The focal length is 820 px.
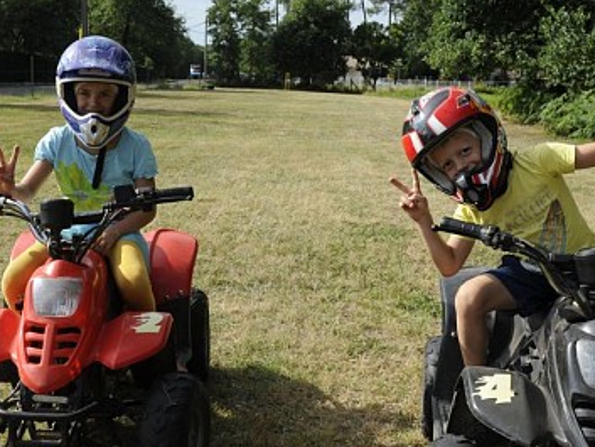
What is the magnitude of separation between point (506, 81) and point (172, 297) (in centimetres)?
2766

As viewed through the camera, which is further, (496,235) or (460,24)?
(460,24)

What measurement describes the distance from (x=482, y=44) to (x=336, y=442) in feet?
73.3

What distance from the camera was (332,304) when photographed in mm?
6270

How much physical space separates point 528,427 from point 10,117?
21.0 meters

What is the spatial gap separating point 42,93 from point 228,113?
35.9 feet

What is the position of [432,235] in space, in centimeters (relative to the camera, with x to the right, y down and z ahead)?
(56, 5, 342)

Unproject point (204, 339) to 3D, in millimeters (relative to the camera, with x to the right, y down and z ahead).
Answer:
(-520, 652, 4570)

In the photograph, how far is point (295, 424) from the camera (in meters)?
4.20

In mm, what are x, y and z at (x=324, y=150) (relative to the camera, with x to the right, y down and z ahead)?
(567, -1534, 17528)

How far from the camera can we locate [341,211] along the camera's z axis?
10108mm

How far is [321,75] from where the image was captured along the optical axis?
77.5 m

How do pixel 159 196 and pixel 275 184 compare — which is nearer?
pixel 159 196

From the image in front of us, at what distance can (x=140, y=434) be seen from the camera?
3143 mm

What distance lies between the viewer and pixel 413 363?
16.7 feet

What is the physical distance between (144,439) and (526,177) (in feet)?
6.50

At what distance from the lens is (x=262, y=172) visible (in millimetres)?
13395

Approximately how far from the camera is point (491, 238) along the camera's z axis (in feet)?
8.95

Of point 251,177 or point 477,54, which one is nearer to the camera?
point 251,177

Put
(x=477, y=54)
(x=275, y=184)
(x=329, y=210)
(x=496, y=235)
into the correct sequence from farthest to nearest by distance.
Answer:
(x=477, y=54) → (x=275, y=184) → (x=329, y=210) → (x=496, y=235)

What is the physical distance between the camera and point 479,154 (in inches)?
136

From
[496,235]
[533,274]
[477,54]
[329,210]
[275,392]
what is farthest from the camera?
[477,54]

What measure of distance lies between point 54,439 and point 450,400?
1.75 meters
